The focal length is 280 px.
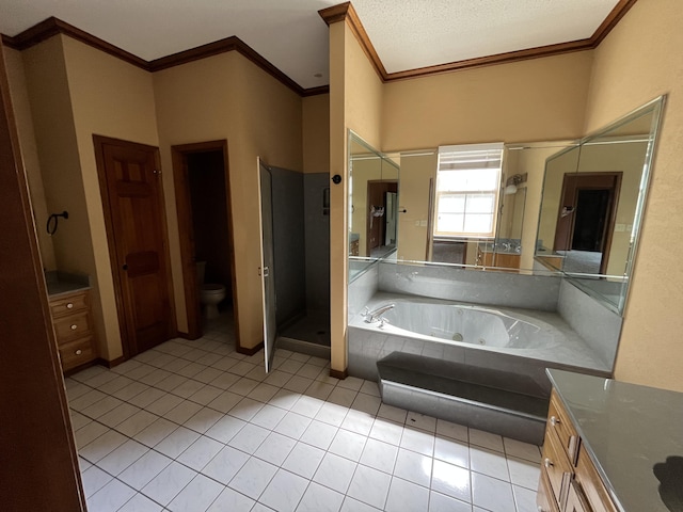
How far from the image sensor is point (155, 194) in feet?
8.82

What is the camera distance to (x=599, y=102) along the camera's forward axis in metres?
2.05

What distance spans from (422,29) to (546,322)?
2529 mm

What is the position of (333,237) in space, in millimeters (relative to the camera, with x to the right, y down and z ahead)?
(-63, -147, 2180)

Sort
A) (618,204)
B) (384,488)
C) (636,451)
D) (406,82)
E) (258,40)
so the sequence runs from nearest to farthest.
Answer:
(636,451) → (384,488) → (618,204) → (258,40) → (406,82)

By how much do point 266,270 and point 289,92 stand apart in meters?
2.03

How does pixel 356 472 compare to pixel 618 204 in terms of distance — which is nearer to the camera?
pixel 356 472

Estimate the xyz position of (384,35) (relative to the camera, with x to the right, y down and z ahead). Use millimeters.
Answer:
(326, -1664, 2086)

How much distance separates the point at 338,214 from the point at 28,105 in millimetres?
2702

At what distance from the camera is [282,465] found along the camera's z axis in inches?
61.6

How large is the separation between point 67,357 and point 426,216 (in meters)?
3.45

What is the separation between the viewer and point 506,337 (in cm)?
248

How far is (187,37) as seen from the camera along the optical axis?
2.19m

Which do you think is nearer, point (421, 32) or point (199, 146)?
point (421, 32)

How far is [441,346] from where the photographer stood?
2076mm

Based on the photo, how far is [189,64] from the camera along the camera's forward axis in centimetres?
245

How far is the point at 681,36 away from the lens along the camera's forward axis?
4.22 ft

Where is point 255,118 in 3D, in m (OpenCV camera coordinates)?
(-0.78, -1.25, 2.52)

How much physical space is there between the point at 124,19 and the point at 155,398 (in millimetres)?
2762

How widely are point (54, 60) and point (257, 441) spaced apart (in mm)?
3110

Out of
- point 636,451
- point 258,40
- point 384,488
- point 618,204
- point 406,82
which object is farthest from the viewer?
point 406,82

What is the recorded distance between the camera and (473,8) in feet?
5.88
